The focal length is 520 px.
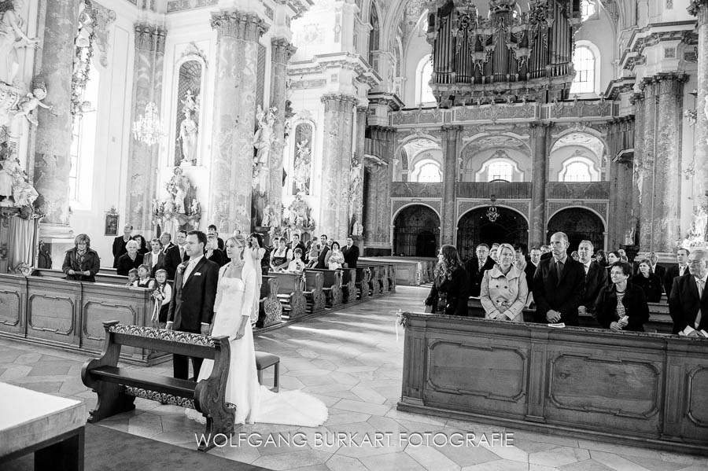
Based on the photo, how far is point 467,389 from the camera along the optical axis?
5.03 m

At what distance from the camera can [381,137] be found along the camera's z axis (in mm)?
26438

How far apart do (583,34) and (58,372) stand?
28620 mm

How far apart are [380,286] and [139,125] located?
835cm

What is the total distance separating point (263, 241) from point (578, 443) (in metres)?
9.89

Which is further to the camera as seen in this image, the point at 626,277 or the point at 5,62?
the point at 5,62

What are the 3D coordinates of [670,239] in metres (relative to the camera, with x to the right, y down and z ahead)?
(9.46, 0.12, 15.45)

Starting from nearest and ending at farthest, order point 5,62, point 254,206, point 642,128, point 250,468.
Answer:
point 250,468 < point 5,62 < point 254,206 < point 642,128

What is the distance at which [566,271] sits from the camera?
5.71m

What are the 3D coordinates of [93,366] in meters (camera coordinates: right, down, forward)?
(-2.38, 1.20, 4.71)

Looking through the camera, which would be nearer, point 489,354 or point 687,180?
point 489,354

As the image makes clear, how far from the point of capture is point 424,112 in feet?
85.0

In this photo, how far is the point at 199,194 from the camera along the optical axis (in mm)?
13023

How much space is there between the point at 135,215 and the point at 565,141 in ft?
76.5

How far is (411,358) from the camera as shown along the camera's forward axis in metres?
5.26

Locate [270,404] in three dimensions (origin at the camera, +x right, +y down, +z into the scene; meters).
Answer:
(-0.82, 1.65, 5.06)

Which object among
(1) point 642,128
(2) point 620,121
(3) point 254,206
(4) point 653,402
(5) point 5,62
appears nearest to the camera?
(4) point 653,402

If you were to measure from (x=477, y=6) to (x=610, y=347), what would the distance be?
27823 millimetres

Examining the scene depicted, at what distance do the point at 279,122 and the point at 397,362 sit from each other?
29.0 ft

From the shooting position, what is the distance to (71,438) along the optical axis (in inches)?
91.2

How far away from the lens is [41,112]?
1020 centimetres

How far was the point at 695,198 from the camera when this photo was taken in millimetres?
12484

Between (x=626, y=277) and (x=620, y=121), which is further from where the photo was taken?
(x=620, y=121)
